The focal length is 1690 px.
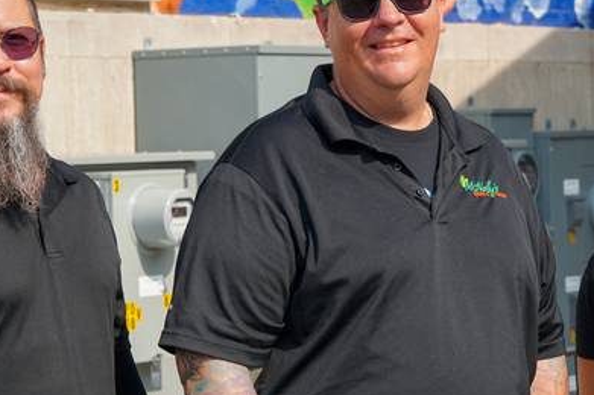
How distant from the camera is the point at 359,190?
265 centimetres

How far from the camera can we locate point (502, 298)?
272cm

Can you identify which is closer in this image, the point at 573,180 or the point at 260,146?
the point at 260,146

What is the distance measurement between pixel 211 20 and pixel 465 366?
3.85 metres

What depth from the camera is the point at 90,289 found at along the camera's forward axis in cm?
270

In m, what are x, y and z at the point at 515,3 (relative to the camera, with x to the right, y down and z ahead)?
(1.02, -0.90, 7.88)

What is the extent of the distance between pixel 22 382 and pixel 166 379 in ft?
9.15

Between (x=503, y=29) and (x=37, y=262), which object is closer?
(x=37, y=262)

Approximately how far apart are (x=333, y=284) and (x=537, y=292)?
1.47 ft

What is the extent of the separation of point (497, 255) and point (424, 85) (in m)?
0.30

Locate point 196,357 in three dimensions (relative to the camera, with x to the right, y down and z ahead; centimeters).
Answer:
(-15, 24, 256)

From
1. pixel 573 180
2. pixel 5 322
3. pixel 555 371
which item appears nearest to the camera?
pixel 5 322

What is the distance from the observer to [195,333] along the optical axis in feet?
8.35

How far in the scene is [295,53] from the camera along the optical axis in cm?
575

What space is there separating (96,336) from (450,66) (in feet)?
15.9

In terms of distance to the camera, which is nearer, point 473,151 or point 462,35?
point 473,151

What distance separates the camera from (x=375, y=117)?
275 cm

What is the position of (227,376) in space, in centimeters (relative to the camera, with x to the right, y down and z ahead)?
(-10, 27, 254)

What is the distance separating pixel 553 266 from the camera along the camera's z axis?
3055 millimetres

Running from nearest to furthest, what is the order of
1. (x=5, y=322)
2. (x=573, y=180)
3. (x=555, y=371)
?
(x=5, y=322) → (x=555, y=371) → (x=573, y=180)

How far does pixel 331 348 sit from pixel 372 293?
105 millimetres

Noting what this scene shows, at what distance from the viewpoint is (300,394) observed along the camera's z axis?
2.61 meters

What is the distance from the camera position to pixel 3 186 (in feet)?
8.55
